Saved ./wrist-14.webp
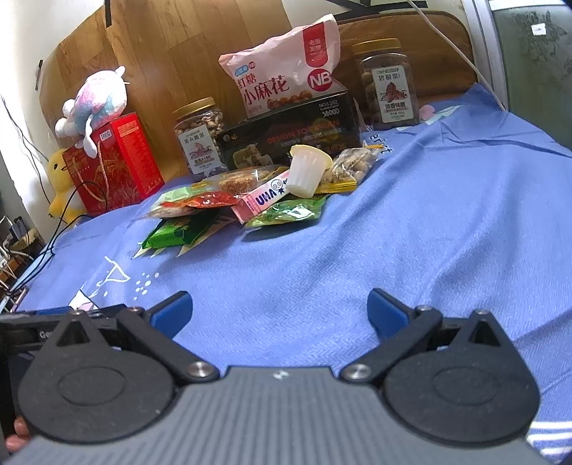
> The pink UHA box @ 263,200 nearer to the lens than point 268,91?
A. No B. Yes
B
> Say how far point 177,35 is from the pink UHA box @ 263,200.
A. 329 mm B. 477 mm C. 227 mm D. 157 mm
B
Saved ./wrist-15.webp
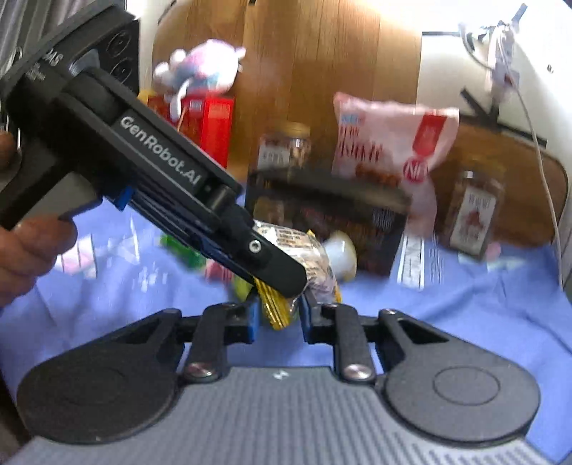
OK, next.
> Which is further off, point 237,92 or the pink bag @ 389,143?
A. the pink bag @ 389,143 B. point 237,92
B
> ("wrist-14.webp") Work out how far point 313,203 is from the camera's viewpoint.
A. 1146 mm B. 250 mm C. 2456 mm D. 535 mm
B
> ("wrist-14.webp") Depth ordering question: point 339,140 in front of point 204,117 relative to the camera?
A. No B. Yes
B
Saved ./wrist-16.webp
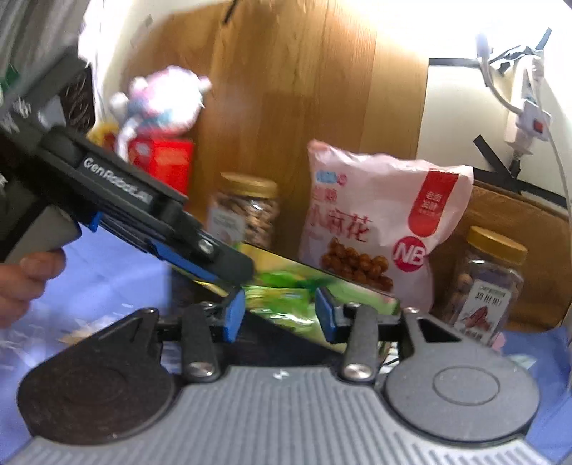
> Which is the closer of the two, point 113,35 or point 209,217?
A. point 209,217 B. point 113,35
A
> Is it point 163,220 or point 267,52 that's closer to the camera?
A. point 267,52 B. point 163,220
B
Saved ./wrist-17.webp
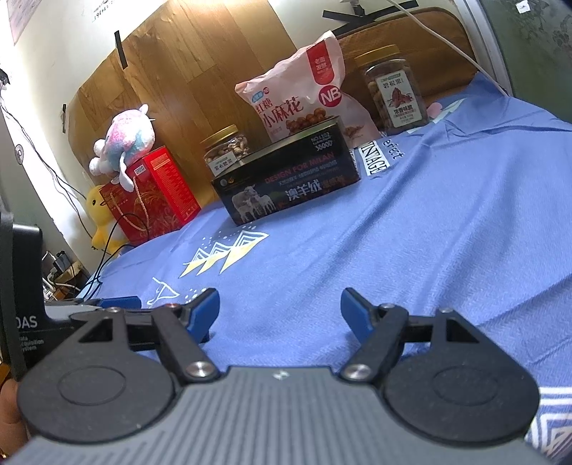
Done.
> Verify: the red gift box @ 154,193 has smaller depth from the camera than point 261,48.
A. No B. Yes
A
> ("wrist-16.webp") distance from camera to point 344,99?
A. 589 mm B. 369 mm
B
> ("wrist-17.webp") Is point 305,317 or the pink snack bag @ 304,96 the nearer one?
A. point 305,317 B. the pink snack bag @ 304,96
A
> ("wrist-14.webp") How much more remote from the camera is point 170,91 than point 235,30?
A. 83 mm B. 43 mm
A
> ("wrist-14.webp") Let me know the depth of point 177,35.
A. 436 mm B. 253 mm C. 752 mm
A
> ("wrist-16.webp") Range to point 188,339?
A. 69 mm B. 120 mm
A
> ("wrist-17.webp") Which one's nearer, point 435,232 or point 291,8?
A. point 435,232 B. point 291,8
A
